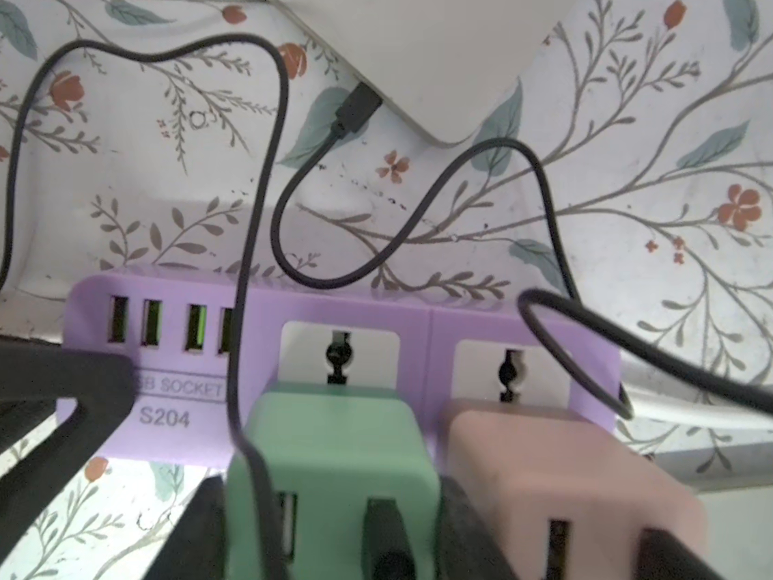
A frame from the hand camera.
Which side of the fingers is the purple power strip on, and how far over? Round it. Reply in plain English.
In the left-right direction, the purple power strip is displaced from the claw by 5 centimeters to the left.
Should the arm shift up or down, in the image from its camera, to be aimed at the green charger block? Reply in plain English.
Seen from the hand camera, aiming at the green charger block calls for a shift up.
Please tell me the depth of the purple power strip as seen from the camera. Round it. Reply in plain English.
The purple power strip lies at roughly 13 centimeters from the camera.
